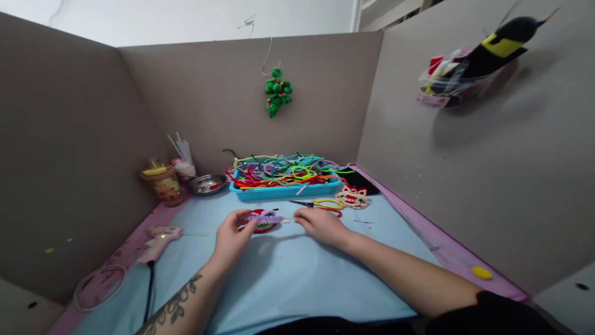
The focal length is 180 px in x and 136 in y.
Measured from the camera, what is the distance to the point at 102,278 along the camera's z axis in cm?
31.8

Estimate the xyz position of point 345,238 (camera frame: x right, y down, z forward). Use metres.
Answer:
(0.088, 0.177, 0.352)

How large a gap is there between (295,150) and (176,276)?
2.042ft

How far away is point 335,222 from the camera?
1.248 ft

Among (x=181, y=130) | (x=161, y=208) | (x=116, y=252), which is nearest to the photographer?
(x=116, y=252)

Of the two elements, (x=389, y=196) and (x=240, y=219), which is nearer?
(x=240, y=219)

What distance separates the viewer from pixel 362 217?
513 mm

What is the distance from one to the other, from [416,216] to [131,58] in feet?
3.256

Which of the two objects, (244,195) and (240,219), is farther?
(244,195)

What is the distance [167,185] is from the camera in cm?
48.8

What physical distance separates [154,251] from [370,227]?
0.517 m

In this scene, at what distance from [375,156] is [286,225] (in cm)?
45.9

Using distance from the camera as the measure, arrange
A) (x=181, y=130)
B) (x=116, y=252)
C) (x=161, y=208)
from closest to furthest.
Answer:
1. (x=116, y=252)
2. (x=161, y=208)
3. (x=181, y=130)

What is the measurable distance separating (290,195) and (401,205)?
1.092 feet

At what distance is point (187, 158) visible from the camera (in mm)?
628

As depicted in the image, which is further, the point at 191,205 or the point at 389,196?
the point at 389,196

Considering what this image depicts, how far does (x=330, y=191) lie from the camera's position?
2.027ft

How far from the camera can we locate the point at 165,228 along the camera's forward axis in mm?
423

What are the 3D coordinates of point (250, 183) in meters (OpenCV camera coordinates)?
(-0.163, 0.070, 0.581)

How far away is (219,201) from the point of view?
0.572 metres

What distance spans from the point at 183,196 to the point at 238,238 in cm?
37.3

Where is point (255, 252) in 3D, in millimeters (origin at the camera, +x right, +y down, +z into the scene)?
(-96, 250, 390)

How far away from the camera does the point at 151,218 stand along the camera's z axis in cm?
48.0
